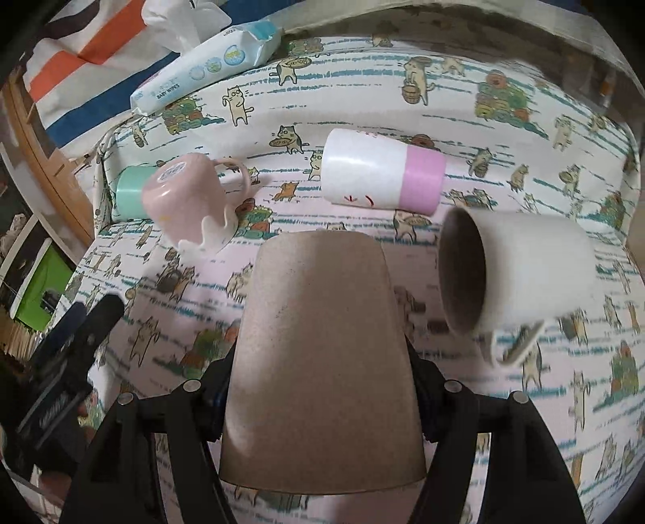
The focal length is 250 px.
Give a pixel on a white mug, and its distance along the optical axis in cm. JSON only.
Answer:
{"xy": [520, 270], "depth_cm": 10.0}

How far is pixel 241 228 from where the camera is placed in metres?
0.262

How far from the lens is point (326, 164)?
0.201 metres

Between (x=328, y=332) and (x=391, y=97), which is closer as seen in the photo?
(x=328, y=332)

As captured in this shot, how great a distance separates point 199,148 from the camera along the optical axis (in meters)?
0.287

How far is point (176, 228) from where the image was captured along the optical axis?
205 mm

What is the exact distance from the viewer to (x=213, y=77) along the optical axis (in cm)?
20.1

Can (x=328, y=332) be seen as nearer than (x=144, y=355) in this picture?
Yes

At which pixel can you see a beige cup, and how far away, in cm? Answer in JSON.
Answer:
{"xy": [322, 362], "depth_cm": 7.1}

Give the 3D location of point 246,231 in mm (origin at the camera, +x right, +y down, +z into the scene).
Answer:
(-82, -44, 258)

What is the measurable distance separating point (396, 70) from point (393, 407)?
0.883 ft

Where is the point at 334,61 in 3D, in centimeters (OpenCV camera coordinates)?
(1.2, -21.3, 18.4)

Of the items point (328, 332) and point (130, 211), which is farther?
point (130, 211)

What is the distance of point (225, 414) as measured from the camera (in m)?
0.068

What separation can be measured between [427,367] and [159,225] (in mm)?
249

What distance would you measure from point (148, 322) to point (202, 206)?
0.426 feet

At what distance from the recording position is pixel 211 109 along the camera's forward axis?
0.236 meters

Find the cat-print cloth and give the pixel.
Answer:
(524, 121)

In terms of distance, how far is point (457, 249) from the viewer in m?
0.167

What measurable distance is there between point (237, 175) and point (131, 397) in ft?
1.027
